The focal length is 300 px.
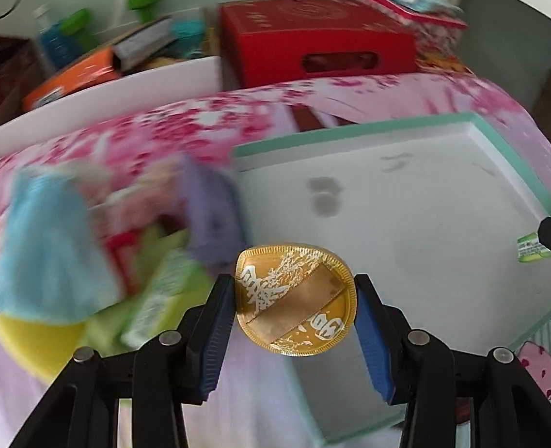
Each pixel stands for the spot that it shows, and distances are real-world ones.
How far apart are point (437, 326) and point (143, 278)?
0.659ft

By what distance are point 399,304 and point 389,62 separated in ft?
1.479

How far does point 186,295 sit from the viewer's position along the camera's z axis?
16.5 cm

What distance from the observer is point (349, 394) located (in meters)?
0.163

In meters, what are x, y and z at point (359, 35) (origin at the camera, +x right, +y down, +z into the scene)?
(0.138, -0.314, 0.412)

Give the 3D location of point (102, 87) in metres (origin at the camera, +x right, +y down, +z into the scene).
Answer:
(-0.229, -0.173, 0.312)

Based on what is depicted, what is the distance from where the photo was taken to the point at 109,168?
0.276 m

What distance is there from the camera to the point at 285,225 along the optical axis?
0.776 ft

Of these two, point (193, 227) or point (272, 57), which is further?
point (272, 57)

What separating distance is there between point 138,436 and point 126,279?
0.123 m

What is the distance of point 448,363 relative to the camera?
0.204 feet

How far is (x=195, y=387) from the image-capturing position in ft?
0.217

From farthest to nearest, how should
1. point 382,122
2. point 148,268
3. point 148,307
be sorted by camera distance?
1. point 382,122
2. point 148,268
3. point 148,307

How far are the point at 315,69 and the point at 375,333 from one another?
448 mm

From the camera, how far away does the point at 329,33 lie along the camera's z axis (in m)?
0.400

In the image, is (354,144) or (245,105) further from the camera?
(245,105)

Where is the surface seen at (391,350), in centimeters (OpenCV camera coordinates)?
(3.1, 3.5, 7.3)

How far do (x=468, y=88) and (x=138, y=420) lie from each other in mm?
547

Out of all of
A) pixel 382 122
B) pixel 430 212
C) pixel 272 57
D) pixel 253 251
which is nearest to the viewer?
pixel 253 251

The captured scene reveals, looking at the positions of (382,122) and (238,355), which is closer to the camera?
(238,355)

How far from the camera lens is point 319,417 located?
15.5 centimetres

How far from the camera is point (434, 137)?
0.972 feet

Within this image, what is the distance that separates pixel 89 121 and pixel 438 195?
43.5 cm
